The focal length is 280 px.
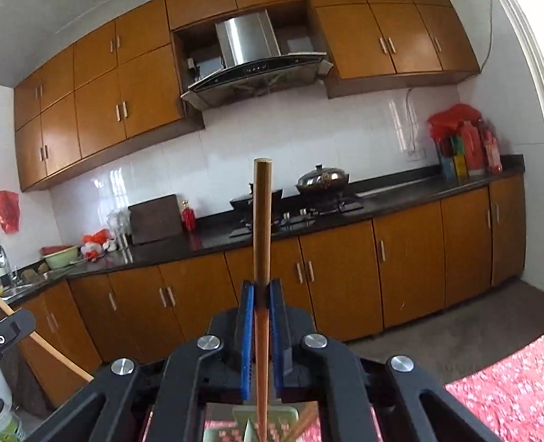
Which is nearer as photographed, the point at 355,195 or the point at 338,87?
the point at 338,87

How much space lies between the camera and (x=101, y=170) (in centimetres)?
196.0

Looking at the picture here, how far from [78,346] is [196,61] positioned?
2196 millimetres

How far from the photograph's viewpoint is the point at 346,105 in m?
1.804

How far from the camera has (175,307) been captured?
145.9cm

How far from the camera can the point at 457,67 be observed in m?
1.359

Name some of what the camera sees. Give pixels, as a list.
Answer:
- white bucket (3,421)

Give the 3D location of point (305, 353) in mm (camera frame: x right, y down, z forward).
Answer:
(10, 38, 73)

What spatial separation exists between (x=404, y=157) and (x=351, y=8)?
3.643 ft

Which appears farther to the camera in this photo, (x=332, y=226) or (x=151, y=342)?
(x=151, y=342)

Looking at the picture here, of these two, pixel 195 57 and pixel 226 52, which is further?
pixel 195 57

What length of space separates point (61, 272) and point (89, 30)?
1949mm

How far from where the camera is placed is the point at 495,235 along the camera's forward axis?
1.307 meters

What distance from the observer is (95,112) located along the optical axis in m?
1.502

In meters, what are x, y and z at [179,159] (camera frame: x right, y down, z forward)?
(-0.670, -0.449, 1.914)

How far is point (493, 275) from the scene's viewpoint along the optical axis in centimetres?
135.4

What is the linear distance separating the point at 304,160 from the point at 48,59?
2.444 metres

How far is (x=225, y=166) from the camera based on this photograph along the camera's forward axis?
74.96 inches
